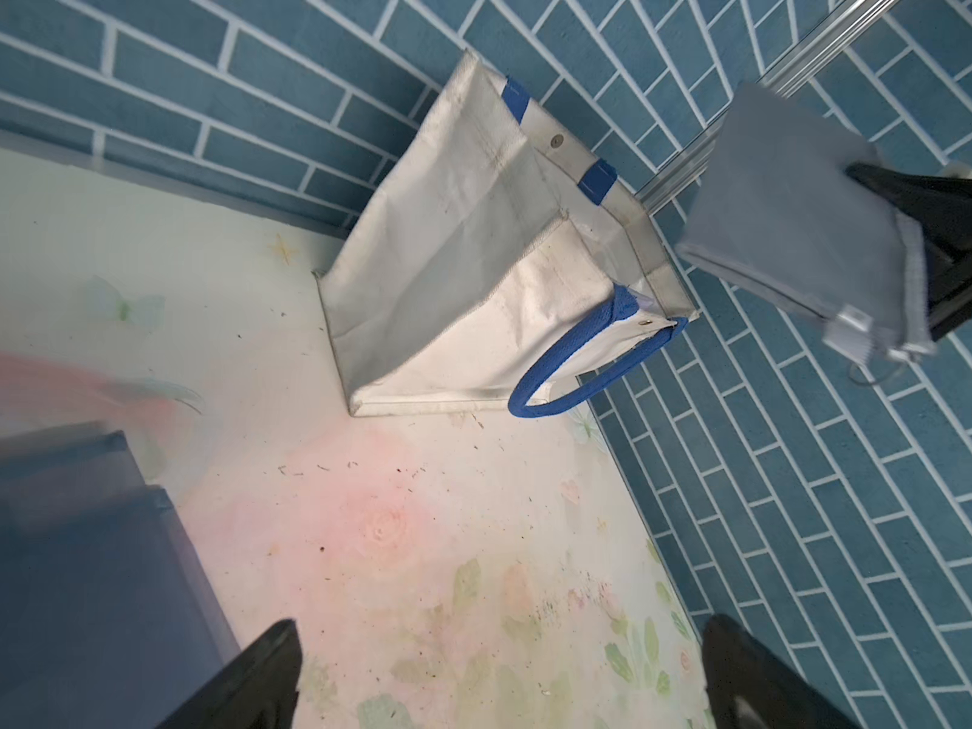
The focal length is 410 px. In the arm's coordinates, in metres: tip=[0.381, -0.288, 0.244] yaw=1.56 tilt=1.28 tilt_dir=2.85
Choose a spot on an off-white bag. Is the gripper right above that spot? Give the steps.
Off-white bag: at (456, 253)
Where the gripper would land: (214, 702)
Gap right in the image ≈ 0.021 m
Gap up in the image ≈ 0.252 m
Image right, in the arm's axes = (cos(yaw), sin(yaw)) = (cos(1.56), sin(1.56)) = (0.011, 1.000)
Image up, in the arm's axes = (-sin(yaw), cos(yaw)) = (-1.000, 0.011)
Move = gap right * image right + gap up * image up = 0.021 * (0.011, 1.000) + 0.252 * (-1.000, 0.011) = (-0.252, 0.024) m
New position = tip + move = (0.381, -0.288) + (-0.252, 0.024) = (0.129, -0.264) m
Length of the move = sqrt((-0.252)^2 + 0.024^2) = 0.253 m
Lined up (within 0.02 m)? 0.253 >= 0.02, so no
